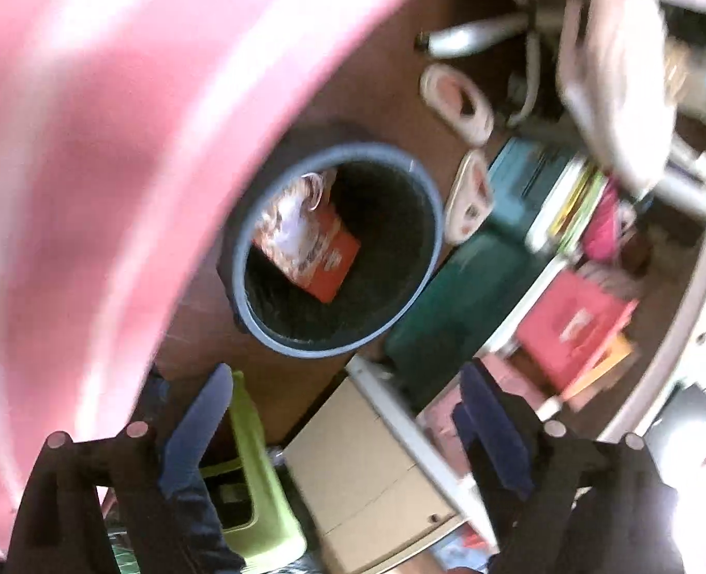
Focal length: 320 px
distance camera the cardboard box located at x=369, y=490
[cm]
The cardboard box located at x=369, y=490 sits about 74 centimeters away.

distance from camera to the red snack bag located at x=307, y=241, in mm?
Around 469 millimeters.

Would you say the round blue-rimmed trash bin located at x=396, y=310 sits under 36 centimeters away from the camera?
Nope

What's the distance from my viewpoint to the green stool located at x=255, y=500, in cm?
Depth: 49 centimeters.

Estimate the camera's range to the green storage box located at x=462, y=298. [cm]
About 90 centimeters.

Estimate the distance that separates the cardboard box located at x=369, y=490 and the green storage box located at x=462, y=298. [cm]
Somewhere around 61 centimeters.

